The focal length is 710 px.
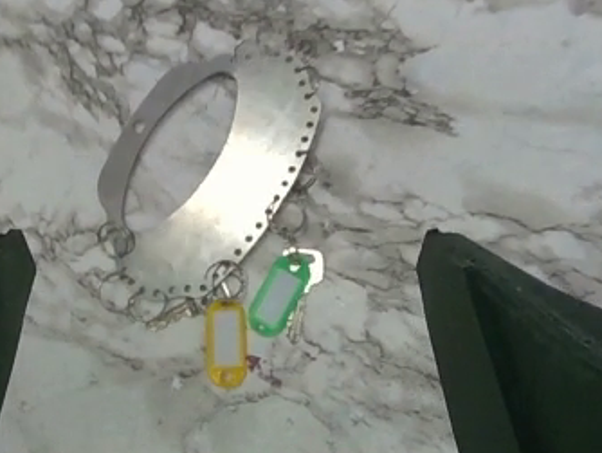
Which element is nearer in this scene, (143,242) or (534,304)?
(534,304)

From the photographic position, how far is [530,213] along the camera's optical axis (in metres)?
0.386

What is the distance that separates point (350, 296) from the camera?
39.5 centimetres

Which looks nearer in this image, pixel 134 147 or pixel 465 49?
pixel 465 49

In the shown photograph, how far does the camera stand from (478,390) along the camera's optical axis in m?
0.119

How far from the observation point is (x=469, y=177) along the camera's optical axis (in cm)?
39.8

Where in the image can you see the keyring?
(226, 165)

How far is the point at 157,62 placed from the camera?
18.10 inches

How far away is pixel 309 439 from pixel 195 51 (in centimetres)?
24.9

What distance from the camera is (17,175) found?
460 millimetres

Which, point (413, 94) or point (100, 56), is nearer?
point (413, 94)

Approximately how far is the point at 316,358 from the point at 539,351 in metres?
0.303

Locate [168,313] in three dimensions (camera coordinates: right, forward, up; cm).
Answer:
(-7.7, 41.3, -5.0)

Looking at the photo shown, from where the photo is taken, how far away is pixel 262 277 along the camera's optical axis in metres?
0.408

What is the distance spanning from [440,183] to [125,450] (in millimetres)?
230

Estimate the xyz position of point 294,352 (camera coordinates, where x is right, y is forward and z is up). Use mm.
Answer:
(-4, 393, -68)

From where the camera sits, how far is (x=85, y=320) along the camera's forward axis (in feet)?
1.390

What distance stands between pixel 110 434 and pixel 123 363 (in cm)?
3.9

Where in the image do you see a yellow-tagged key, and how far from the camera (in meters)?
(226, 343), 0.399 meters

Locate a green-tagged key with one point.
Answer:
(280, 291)
